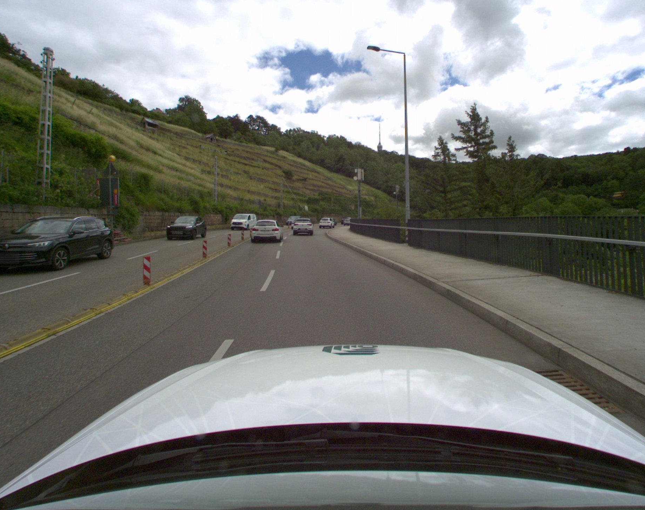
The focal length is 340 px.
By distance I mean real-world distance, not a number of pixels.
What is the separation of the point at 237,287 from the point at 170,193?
26525mm

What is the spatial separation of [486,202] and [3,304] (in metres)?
20.8

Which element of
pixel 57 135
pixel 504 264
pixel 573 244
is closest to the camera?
pixel 573 244

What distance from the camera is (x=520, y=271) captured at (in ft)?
25.5

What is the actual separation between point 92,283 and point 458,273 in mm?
8970

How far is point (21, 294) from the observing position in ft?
26.1

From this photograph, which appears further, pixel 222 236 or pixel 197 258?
pixel 222 236

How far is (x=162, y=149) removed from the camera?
6158 centimetres

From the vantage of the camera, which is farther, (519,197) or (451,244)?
(519,197)

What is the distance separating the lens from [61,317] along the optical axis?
20.0 feet

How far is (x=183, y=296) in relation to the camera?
728 centimetres

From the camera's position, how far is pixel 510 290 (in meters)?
6.00

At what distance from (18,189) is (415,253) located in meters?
15.0

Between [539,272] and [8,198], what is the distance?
55.8 ft

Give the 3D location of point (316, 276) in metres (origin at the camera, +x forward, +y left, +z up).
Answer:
(9.14, 0.11, -0.54)

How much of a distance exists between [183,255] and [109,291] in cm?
683

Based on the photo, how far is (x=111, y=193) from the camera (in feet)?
63.8

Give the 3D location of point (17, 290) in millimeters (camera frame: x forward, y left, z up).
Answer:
(8413, 6896, -747)

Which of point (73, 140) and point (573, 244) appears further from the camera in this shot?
point (73, 140)

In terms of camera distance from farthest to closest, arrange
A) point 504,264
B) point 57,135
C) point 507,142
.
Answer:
1. point 57,135
2. point 507,142
3. point 504,264

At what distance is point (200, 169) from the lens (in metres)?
69.7

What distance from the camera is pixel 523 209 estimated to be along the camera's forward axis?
1659 centimetres

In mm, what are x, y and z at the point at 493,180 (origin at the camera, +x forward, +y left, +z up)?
(19867, -10592, 4512)
